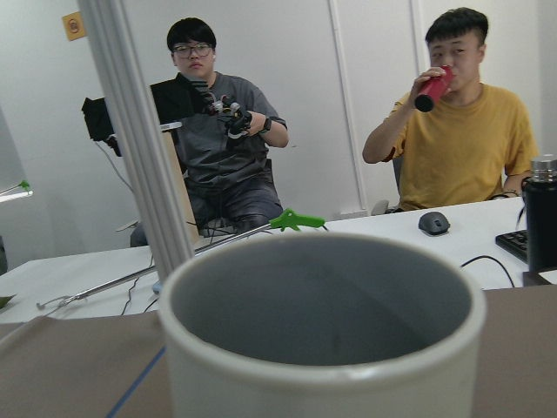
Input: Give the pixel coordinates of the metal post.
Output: x=139, y=148
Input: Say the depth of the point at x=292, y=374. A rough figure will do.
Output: Roughly 0.07 m from the viewpoint.
